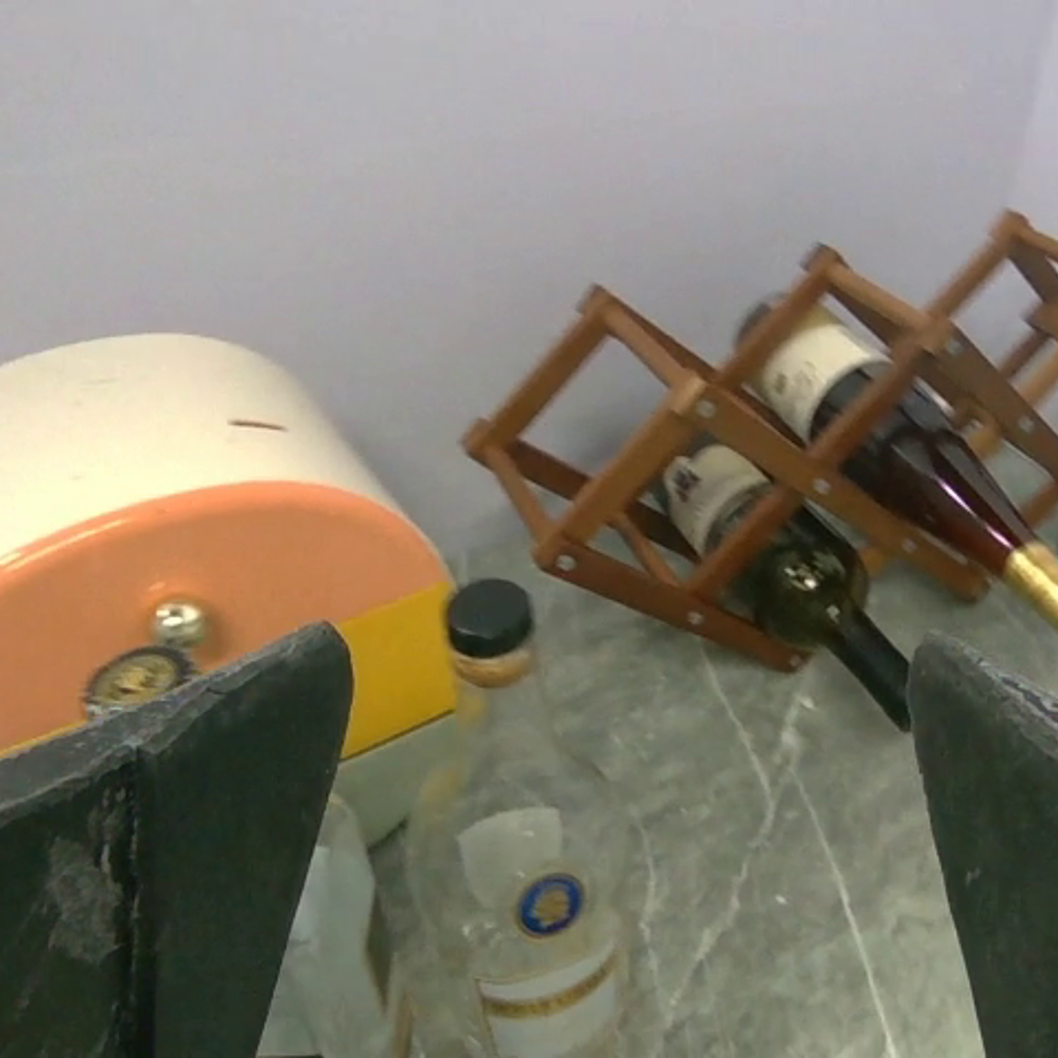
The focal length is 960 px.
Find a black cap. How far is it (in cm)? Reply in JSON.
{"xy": [490, 607], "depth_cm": 30.4}
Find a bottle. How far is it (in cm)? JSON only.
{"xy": [801, 589], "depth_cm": 55.5}
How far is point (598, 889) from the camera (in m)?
0.358
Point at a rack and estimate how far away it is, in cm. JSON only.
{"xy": [710, 406], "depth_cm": 46.2}
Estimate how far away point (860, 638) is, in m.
0.533
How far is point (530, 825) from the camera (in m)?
0.346
